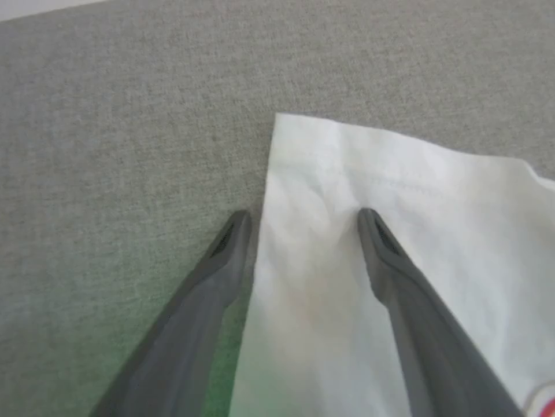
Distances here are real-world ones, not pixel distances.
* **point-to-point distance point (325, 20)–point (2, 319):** 15 cm
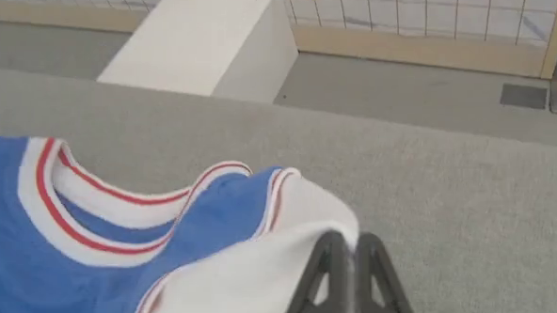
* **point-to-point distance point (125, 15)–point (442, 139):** 94 cm
